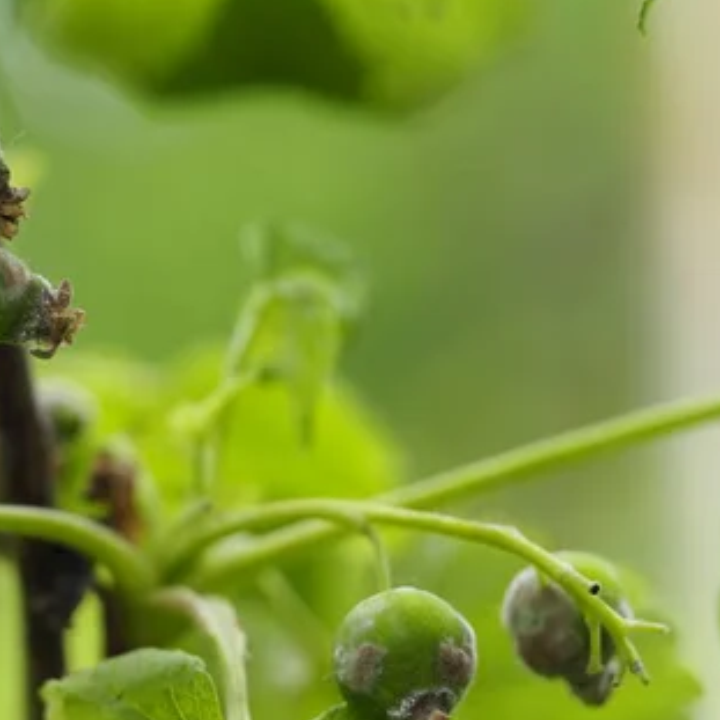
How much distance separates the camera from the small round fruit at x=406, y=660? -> Estimated at 6.5 inches.
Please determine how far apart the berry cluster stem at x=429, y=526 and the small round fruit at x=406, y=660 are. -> My estimate is 0.4 inches.
